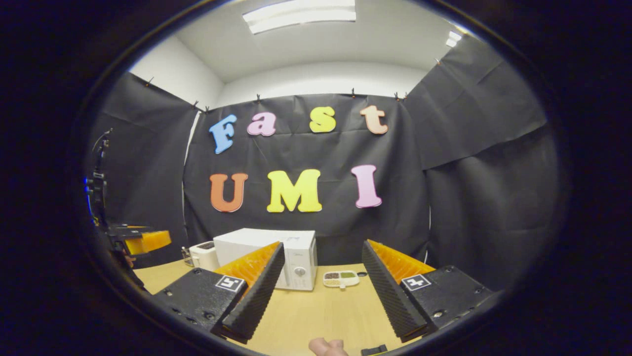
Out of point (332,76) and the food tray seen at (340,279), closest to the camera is the food tray seen at (340,279).
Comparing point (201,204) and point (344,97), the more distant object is point (344,97).
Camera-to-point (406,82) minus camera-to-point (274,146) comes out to 0.217 m.
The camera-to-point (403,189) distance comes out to 0.926 m.
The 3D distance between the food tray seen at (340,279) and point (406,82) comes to 2.137 m.
